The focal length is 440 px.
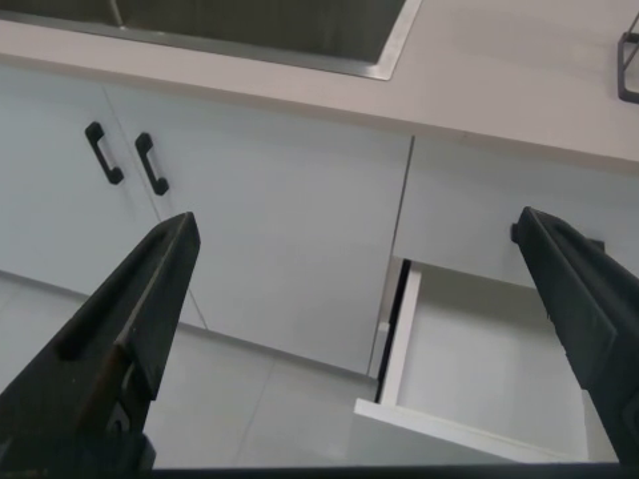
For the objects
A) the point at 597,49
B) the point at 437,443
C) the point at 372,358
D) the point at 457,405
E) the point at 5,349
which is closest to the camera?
the point at 437,443

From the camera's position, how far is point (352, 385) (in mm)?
1054

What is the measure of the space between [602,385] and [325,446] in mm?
979

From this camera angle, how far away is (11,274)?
124.2cm

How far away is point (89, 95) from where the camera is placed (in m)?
0.55

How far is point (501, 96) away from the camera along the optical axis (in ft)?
1.56

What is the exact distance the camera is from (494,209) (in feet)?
1.68

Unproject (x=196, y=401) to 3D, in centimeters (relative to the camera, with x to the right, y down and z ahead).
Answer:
(-29.1, 38.2, 102.3)

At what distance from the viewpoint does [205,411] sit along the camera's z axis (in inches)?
39.67

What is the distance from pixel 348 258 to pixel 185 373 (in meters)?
0.62

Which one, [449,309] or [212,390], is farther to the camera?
[212,390]

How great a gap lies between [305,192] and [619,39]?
1.583 ft

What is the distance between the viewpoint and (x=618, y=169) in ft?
1.36

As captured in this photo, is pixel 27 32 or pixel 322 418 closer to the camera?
pixel 27 32

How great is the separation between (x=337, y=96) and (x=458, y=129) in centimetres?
13.1

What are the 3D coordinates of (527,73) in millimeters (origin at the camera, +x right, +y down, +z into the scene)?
(250, -199, 517)

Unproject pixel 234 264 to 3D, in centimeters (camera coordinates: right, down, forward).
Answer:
(-14.8, 4.4, 76.4)

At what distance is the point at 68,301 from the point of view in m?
1.20

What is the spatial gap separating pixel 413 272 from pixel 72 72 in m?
0.52

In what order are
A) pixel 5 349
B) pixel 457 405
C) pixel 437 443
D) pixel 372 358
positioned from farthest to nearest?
pixel 5 349 > pixel 372 358 > pixel 457 405 > pixel 437 443

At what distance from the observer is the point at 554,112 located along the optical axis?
0.46 m

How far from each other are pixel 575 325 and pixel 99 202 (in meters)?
0.77
